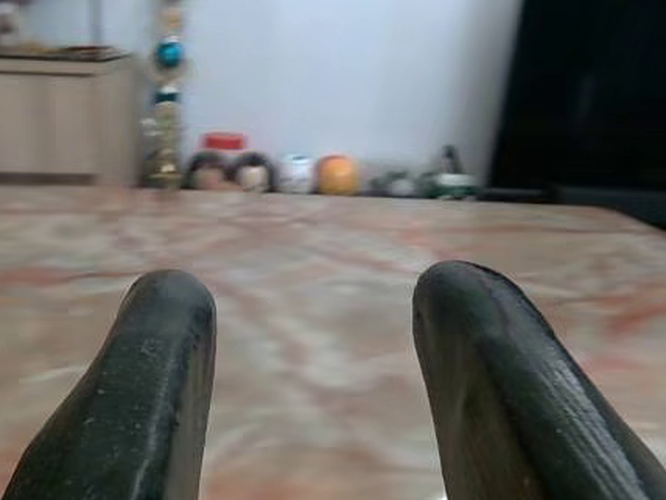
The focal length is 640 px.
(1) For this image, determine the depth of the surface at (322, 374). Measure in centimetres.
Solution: About 42 centimetres.
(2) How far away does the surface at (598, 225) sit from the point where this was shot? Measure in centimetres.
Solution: About 92 centimetres.
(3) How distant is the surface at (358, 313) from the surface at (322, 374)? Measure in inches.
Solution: About 4 inches.
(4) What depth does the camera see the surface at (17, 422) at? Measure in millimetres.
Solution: About 332 millimetres.
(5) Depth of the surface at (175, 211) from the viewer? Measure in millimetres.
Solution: About 795 millimetres.
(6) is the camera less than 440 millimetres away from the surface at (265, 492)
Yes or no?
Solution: Yes.
